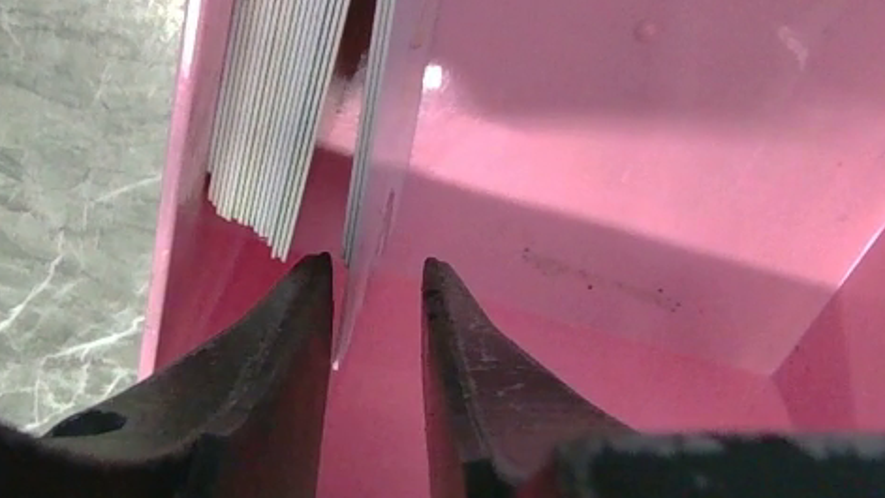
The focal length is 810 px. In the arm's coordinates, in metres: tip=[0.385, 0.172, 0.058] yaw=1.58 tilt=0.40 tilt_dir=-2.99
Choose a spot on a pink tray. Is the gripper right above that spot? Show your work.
Pink tray: at (795, 173)
Going straight down, the gripper lands at: (392, 180)
Error right in the picture ≈ 0.089 m
Error up in the picture ≈ 0.002 m
Picture right, in the arm's axes = (cos(yaw), sin(yaw)) = (cos(1.58), sin(1.58)) = (-0.009, 1.000)
Picture up, in the arm's axes = (-sin(yaw), cos(yaw)) = (-1.000, -0.009)
Move = error right × picture right + error up × picture up = 0.089 × (-0.009, 1.000) + 0.002 × (-1.000, -0.009) = (-0.003, 0.089) m
New position = tip + move = (0.385, 0.172) + (-0.003, 0.089) = (0.382, 0.261) m
Distance to move = √((-0.003)² + 0.089²) = 0.089 m
Lined up (within 0.02 m)? 0.089 ≥ 0.02, so no
